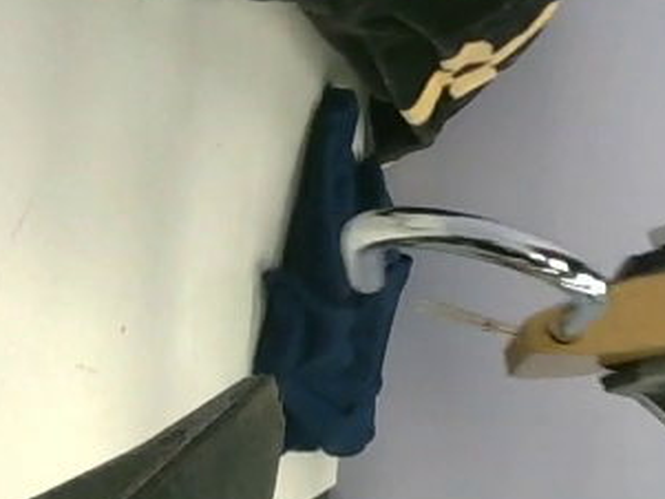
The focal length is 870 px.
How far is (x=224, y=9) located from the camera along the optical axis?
516 mm

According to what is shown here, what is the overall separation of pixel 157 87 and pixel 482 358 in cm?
46.1

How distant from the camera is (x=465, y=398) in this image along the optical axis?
81.4 centimetres

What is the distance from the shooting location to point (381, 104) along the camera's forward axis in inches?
29.97

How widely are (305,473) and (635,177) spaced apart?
39.7 cm

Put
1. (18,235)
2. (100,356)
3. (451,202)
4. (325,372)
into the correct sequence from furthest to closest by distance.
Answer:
1. (451,202)
2. (325,372)
3. (100,356)
4. (18,235)

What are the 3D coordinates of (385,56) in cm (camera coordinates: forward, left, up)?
(57.3, -3.6, 12.6)

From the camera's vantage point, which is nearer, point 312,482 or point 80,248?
point 80,248

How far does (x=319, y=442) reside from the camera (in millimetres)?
638

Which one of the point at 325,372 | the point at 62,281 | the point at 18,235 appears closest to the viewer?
the point at 18,235

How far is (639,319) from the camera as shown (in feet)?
0.663

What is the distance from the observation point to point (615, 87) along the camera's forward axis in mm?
785

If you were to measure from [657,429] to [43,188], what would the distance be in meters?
0.587

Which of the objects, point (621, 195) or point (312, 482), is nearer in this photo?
point (312, 482)

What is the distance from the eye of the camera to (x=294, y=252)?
617 millimetres

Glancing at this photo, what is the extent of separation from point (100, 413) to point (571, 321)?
0.951 feet

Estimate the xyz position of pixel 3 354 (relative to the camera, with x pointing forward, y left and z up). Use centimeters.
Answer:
(36.2, 12.6, -4.1)

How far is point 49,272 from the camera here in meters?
0.385

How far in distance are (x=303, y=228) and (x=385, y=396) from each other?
0.905 feet

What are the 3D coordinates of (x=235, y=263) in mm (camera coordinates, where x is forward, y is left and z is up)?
(554, 58, -9)

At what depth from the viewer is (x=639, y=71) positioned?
77.9cm

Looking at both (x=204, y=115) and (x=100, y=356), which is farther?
(x=204, y=115)

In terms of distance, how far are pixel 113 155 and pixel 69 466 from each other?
0.142 m
